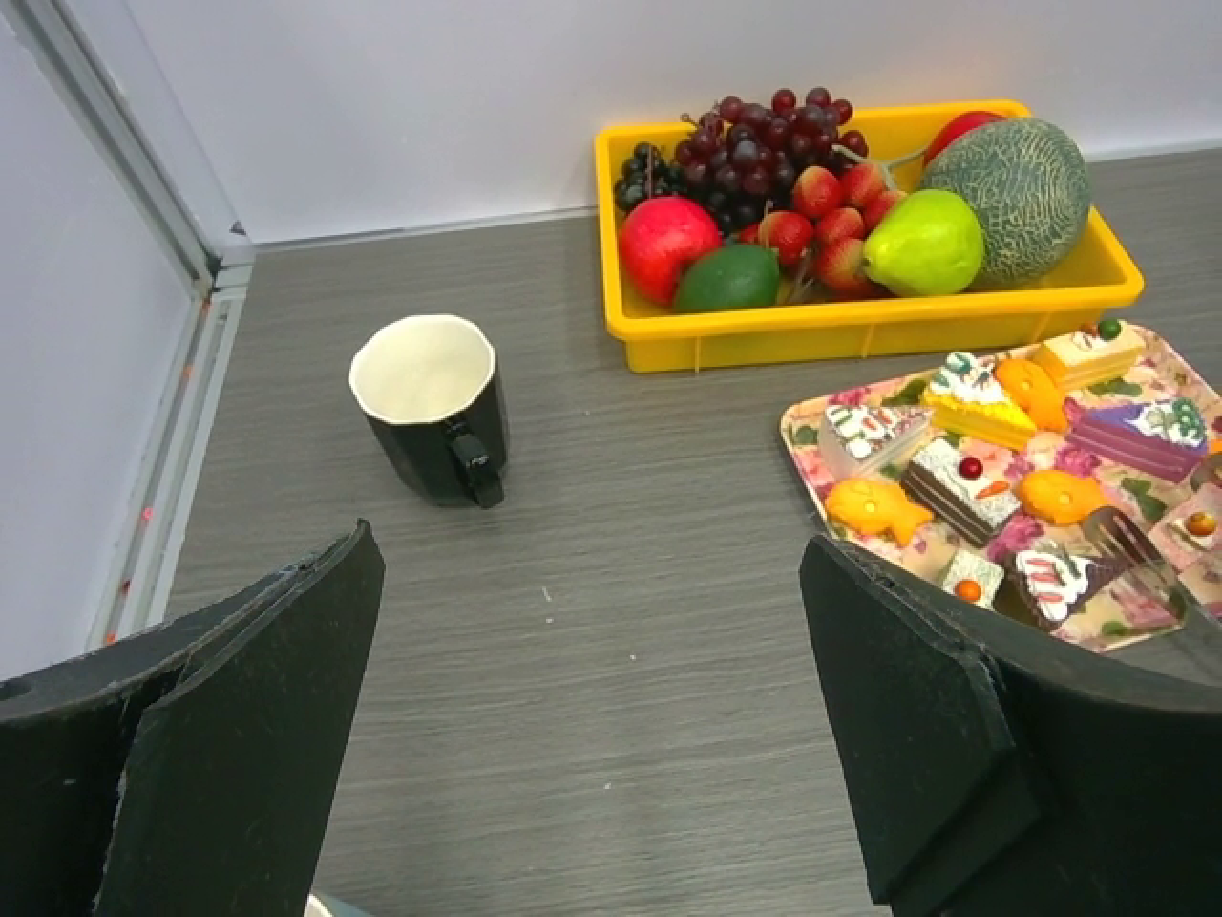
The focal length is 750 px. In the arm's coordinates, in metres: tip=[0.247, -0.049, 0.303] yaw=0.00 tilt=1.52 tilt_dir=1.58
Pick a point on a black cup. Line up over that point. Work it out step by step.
Black cup: at (422, 377)
Going straight down, the gripper lands at: (633, 835)
Error right in the image ≈ -0.122 m
Error up in the image ≈ 0.242 m
Image right, in the arm's axes = (cos(yaw), sin(yaw)) = (cos(0.00), sin(0.00)) = (1.000, 0.000)
Image up, in the arm's axes = (-sin(yaw), cos(yaw)) = (0.000, 1.000)
Move = error right × image right + error up × image up = -0.122 × (1.000, 0.000) + 0.242 × (0.000, 1.000) = (-0.122, 0.242) m
New position = tip + move = (0.247, -0.049) + (-0.122, 0.242) = (0.125, 0.193) m
Length of the move = √((-0.122)² + 0.242²) = 0.271 m
Lined up before the move (within 0.02 m)? 0.271 ≥ 0.02, so no
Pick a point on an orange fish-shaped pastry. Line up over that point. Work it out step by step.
Orange fish-shaped pastry: at (875, 507)
Going straight down, the gripper lands at: (633, 835)
Error right in the image ≈ 0.154 m
Error up in the image ≈ 0.179 m
Image right, in the arm's axes = (cos(yaw), sin(yaw)) = (cos(0.00), sin(0.00)) = (1.000, 0.000)
Image up, in the arm's axes = (-sin(yaw), cos(yaw)) = (0.000, 1.000)
Move = error right × image right + error up × image up = 0.154 × (1.000, 0.000) + 0.179 × (0.000, 1.000) = (0.154, 0.179) m
New position = tip + move = (0.247, -0.049) + (0.154, 0.179) = (0.401, 0.130) m
Length of the move = √(0.154² + 0.179²) = 0.236 m
Lined up before the move (within 0.02 m)? 0.236 ≥ 0.02, so no
